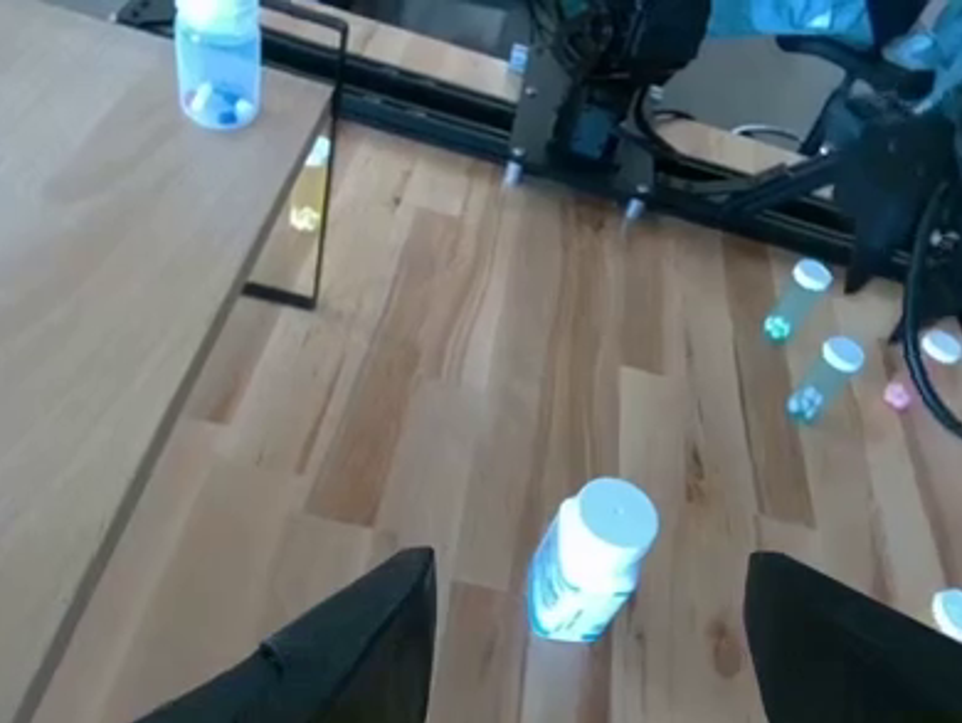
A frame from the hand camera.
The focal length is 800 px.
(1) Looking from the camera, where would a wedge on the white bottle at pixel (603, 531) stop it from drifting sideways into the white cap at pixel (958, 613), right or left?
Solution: Right.
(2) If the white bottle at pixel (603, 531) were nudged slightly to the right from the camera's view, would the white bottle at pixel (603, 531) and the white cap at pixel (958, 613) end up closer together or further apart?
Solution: Closer together.
